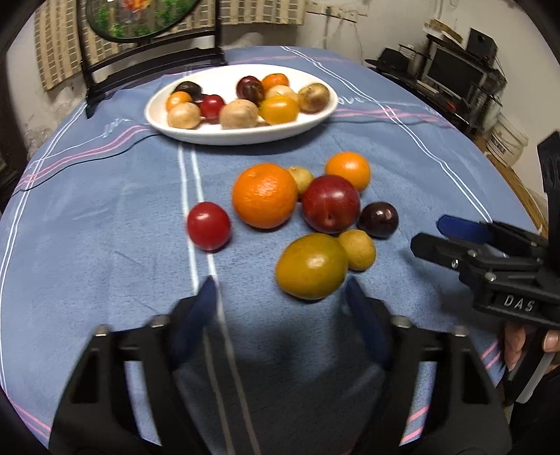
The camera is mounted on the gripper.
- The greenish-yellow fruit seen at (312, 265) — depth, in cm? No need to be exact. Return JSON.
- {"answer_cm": 11}
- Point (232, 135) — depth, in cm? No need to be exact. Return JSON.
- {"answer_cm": 17}
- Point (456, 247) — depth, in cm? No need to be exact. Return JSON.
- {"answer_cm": 10}
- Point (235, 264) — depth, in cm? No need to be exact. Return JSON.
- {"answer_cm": 14}
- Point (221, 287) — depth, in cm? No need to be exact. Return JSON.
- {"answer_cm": 13}
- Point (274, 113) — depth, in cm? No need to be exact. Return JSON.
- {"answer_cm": 20}
